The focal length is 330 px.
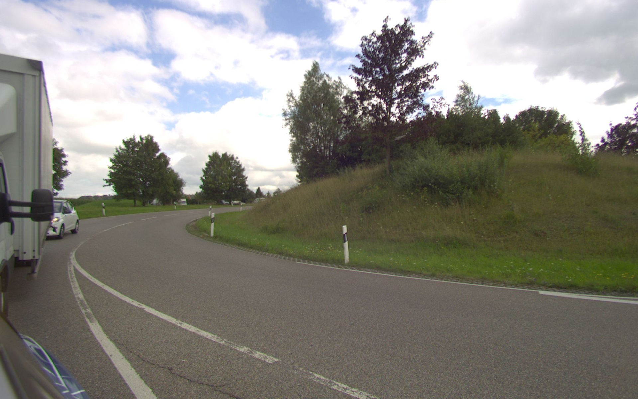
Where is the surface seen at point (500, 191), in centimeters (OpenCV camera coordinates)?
(742, -28, 1321)

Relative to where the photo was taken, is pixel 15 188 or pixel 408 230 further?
pixel 408 230

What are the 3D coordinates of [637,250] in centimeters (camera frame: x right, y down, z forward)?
(938, 146, 962)

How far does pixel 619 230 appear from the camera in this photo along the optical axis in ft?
34.8

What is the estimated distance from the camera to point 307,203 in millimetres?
19232

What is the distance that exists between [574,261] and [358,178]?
10.4 m

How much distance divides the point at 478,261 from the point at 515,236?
8.60 ft

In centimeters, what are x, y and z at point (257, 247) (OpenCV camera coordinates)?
(-210, 175, 1223)

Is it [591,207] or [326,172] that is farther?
[326,172]

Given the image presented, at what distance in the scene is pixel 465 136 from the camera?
990 inches

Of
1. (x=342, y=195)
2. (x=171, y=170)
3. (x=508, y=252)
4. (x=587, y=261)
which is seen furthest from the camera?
(x=171, y=170)

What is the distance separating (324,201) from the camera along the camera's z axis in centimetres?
1816

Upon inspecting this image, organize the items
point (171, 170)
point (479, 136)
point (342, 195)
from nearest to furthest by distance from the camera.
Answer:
point (342, 195) < point (479, 136) < point (171, 170)

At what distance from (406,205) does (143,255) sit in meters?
10.2

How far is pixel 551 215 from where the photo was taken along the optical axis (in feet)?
38.7

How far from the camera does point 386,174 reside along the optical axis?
61.7ft

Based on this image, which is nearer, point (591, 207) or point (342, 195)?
point (591, 207)

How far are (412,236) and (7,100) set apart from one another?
1145cm

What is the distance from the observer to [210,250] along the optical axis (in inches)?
437

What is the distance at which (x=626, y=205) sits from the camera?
11782 mm

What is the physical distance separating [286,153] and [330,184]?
783 cm

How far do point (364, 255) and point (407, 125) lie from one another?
8026mm

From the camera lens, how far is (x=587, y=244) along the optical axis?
10114 mm
